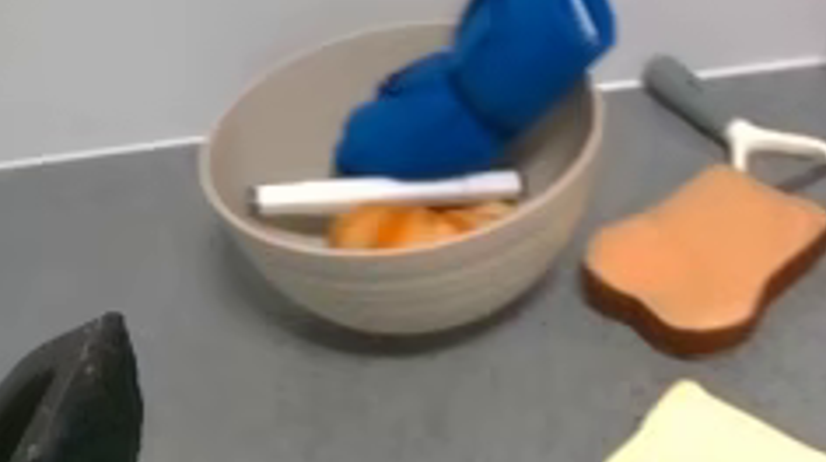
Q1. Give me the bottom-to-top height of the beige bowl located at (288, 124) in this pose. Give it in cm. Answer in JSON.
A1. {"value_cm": 9.8}

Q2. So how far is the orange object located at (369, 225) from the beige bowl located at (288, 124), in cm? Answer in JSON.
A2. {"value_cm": 8.3}

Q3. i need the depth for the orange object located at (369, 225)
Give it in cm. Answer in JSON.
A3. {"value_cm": 58.5}

